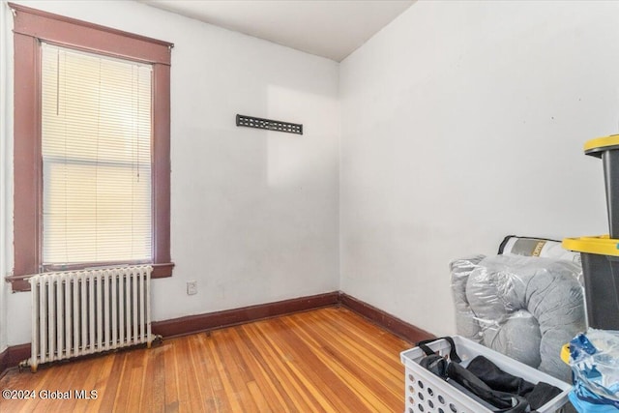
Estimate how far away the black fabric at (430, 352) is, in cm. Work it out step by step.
Endpoints: (415, 345), (459, 356)
Physical size: about 18.2 cm
Apparent size = sqrt((459 - 415)^2 + (356 - 345)^2) = 45 px
Focal length: about 280 px
Distance = focal length * physical size / apparent size = 280 * 18.2 / 45 = 113.2 cm
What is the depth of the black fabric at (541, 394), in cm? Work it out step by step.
Endpoints: (530, 408), (559, 388)
Physical size: about 10.9 cm
Apparent size = sqrt((559 - 530)^2 + (408 - 388)^2) = 35 px
Distance = focal length * physical size / apparent size = 280 * 10.9 / 35 = 87.2 cm
